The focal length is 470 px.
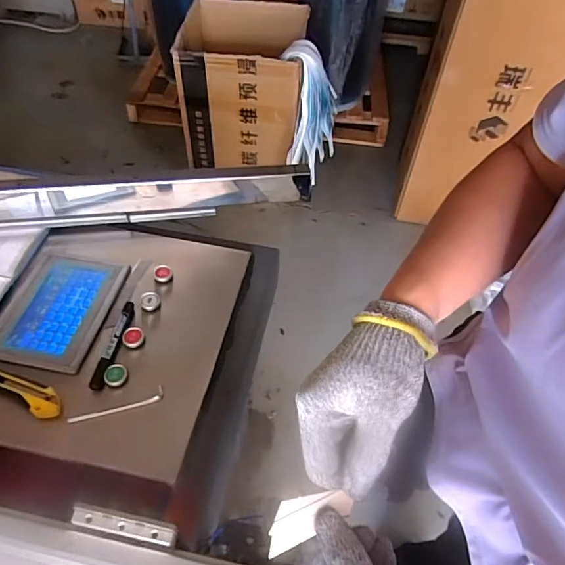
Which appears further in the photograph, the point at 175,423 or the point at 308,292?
the point at 308,292

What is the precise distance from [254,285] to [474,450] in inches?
17.89

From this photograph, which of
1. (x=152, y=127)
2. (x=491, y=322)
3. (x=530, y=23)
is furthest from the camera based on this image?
(x=152, y=127)

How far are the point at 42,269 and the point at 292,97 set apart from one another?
117.2 centimetres

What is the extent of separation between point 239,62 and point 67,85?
123.6cm

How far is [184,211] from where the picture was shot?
806 mm

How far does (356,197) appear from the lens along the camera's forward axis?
1.967m

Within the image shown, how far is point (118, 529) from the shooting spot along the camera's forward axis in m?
0.404

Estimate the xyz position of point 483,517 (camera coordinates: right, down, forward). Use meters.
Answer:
(0.168, 0.196, 0.394)

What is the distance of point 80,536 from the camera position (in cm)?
40.5

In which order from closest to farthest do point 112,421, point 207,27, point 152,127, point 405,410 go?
point 405,410 < point 112,421 < point 207,27 < point 152,127

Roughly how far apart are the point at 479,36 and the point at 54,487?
150.9cm

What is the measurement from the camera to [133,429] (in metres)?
0.585

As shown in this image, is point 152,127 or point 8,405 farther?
point 152,127

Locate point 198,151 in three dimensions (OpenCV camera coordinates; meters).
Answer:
(-0.318, -0.498, 1.792)

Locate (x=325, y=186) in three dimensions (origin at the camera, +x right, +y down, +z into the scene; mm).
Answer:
(180, -401, 1976)

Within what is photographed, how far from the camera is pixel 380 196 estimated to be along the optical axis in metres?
1.995

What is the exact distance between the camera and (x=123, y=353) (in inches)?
25.28

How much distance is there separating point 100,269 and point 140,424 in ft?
0.888

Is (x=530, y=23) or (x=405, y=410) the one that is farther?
(x=530, y=23)

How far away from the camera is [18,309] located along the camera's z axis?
0.685m

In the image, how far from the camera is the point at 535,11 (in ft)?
4.383

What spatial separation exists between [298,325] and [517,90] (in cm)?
100.4
